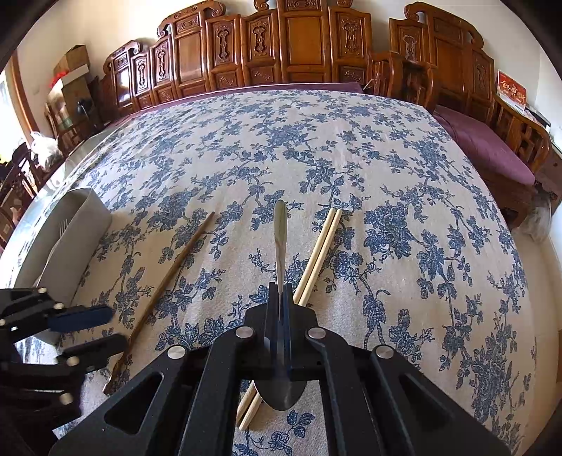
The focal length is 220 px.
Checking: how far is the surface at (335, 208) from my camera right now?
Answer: 20.2 centimetres
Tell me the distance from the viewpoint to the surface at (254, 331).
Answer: 7.9 centimetres
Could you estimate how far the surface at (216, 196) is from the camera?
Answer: 23.1 centimetres
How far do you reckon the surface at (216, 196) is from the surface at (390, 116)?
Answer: 37.5 centimetres
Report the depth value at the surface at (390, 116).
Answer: 34.8 centimetres
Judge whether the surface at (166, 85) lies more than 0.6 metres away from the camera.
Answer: yes
